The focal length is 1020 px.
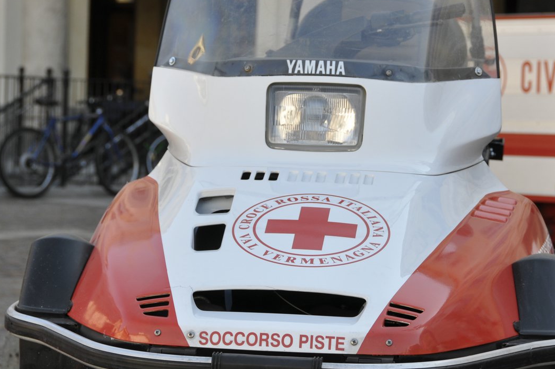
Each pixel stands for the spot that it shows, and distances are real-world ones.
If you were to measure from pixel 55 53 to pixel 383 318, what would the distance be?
1436 centimetres

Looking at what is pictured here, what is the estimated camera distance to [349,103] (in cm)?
347

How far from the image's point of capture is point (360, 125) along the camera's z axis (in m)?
3.44

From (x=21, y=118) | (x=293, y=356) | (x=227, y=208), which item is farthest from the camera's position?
(x=21, y=118)

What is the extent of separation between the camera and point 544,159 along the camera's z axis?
27.7ft

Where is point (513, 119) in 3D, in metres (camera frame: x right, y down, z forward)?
(2.02, -0.56, 8.63)

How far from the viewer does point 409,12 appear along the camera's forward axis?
3677 mm

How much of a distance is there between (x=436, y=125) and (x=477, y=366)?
99 cm

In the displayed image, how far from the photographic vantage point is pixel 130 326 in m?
2.91

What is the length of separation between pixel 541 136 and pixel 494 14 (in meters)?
4.72

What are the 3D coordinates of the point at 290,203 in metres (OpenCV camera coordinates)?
(0.04, 0.06, 3.16)

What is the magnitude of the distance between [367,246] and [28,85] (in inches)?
536

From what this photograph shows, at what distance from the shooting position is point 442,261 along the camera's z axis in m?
2.99

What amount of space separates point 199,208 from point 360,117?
64 centimetres

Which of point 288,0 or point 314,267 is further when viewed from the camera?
point 288,0

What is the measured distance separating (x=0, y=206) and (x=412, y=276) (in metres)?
10.1

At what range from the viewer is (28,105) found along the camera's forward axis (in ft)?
51.0

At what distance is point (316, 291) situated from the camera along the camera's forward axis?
283 cm

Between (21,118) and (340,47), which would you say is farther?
(21,118)

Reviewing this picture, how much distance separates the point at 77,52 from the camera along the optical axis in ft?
58.1

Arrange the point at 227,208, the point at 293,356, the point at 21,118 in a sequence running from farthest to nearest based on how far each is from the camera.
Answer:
the point at 21,118
the point at 227,208
the point at 293,356

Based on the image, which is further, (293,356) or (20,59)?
(20,59)

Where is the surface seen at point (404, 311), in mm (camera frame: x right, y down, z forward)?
(352, 353, 2827)
